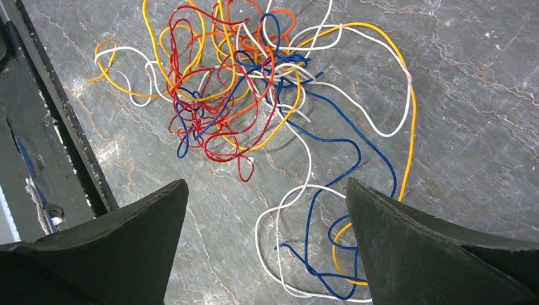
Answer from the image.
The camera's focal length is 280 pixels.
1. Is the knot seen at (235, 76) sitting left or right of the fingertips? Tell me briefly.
Pretty sure it's left.
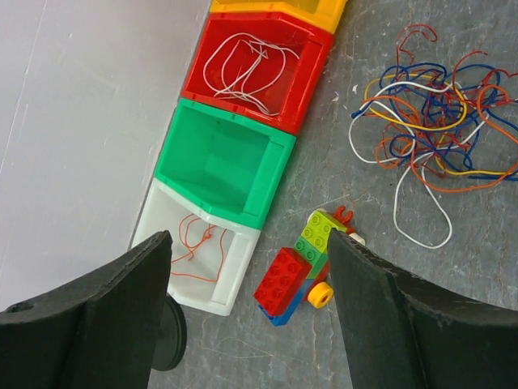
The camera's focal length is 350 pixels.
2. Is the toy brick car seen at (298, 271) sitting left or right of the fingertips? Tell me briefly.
Pretty sure it's right.
